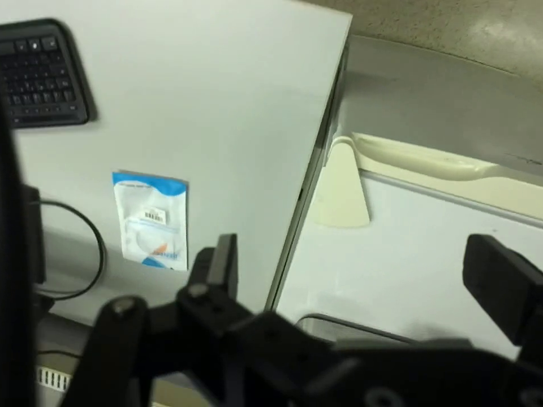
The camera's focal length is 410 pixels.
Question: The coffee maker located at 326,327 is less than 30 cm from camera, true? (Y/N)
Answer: N.

